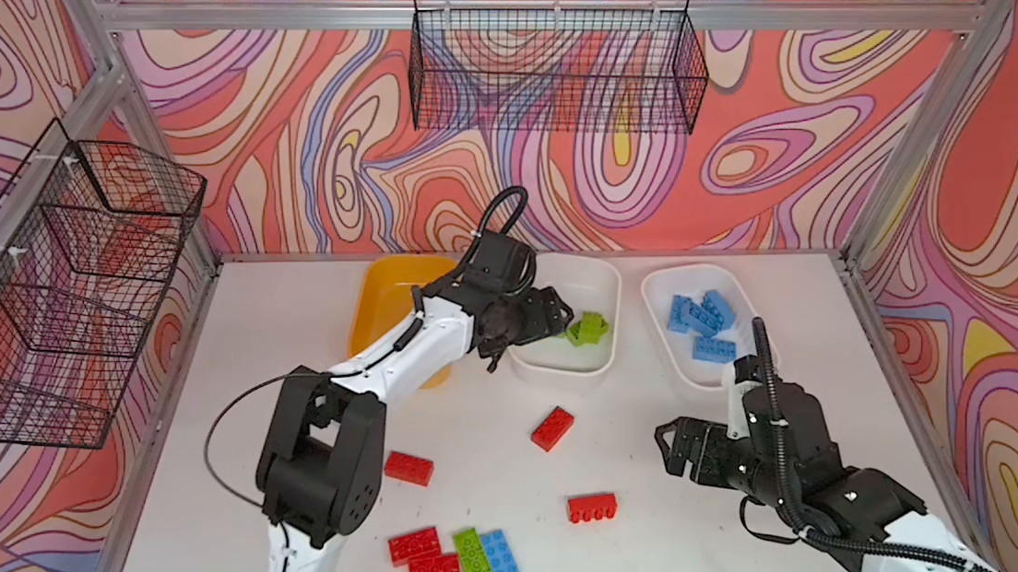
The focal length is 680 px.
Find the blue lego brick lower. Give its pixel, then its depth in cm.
(709, 320), 111.6 cm
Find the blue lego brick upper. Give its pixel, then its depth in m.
(683, 314), 1.114 m
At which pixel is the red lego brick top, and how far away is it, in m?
(548, 436), 0.990 m
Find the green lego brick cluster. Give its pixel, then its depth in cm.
(475, 561), 86.2 cm
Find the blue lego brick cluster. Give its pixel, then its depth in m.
(499, 547), 0.875 m
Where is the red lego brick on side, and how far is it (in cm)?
(580, 508), 90.0 cm
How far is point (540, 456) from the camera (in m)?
0.988
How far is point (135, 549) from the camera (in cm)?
89.5
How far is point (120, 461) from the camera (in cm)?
99.4
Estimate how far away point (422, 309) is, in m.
0.700
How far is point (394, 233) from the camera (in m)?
1.247
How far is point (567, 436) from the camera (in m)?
1.003
